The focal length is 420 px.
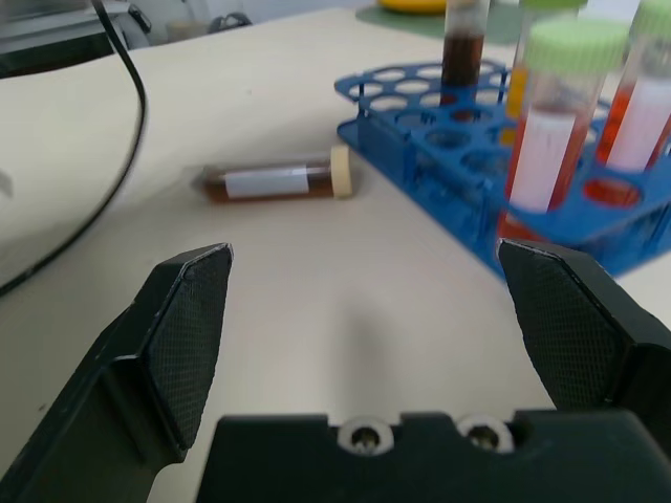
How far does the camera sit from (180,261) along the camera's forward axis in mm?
80

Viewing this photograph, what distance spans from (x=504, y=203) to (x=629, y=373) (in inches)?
5.64

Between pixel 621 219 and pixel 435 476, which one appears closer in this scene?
pixel 435 476

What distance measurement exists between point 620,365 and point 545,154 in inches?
5.13

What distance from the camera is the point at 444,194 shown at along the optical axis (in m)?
0.27

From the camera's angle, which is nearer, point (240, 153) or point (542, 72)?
point (542, 72)

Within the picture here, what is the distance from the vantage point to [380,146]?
306mm

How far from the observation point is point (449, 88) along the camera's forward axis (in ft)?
0.99

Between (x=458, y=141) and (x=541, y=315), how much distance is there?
0.19 m

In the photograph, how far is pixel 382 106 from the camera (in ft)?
1.13

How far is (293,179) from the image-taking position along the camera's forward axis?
26.8cm

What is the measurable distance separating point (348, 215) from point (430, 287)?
0.08 meters

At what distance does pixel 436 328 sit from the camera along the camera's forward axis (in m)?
0.19

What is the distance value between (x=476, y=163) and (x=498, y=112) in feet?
0.19

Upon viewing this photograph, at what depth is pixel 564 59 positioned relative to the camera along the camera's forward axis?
0.14 meters

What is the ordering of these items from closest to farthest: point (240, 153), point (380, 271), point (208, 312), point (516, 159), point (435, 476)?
point (435, 476), point (208, 312), point (516, 159), point (380, 271), point (240, 153)

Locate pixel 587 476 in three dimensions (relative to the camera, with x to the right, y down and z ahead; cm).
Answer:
(2.6, 2.3, 4.2)

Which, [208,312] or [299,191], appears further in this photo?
[299,191]

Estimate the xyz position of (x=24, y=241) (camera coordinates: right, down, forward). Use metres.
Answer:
(-0.209, -0.007, 0.278)

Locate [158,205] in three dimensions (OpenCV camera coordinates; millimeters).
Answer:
(-125, -33, 297)

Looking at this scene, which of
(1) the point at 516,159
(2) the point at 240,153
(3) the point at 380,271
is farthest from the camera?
(2) the point at 240,153

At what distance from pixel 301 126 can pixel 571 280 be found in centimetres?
33.2

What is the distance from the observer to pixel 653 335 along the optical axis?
6.1 centimetres
